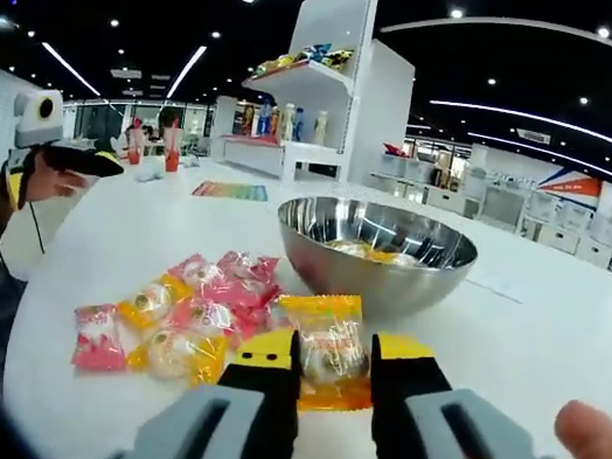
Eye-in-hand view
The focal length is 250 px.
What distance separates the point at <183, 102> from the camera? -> roughly 588.3cm
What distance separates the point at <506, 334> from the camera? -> roughly 18.9cm
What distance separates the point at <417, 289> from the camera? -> roughly 15.0cm
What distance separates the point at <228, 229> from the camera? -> roughly 41.0cm
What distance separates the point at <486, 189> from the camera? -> roughly 166.8cm
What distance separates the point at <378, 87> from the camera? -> roughly 264.3cm
